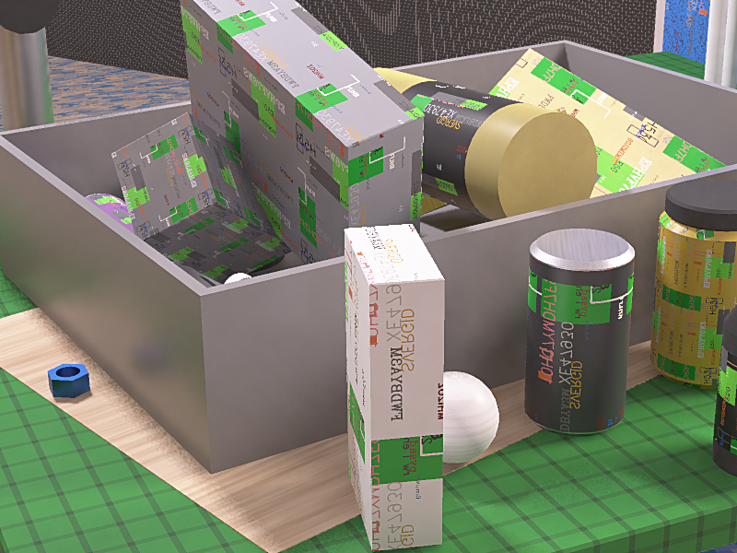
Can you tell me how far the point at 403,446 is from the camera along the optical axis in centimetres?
77.3

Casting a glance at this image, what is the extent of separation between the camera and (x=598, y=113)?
122.3 cm

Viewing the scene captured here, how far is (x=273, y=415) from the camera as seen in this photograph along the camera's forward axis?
2.915ft

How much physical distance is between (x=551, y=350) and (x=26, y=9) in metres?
0.638

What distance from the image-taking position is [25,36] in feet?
4.251

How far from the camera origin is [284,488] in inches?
33.92

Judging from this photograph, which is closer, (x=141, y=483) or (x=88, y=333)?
(x=141, y=483)

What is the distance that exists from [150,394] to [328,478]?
146mm

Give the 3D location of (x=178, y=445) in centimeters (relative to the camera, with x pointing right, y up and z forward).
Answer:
(-12.2, -10.9, 91.2)

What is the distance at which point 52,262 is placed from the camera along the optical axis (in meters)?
1.065

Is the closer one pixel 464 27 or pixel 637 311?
pixel 637 311

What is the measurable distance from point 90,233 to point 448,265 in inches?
9.84

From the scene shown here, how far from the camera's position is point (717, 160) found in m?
1.222

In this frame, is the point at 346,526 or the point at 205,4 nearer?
the point at 346,526

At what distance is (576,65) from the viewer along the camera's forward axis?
141.9 centimetres

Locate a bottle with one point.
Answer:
[497, 149]

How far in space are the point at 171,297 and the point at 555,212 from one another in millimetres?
270

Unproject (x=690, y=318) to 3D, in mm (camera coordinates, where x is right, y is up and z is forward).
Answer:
(217, -28, 957)
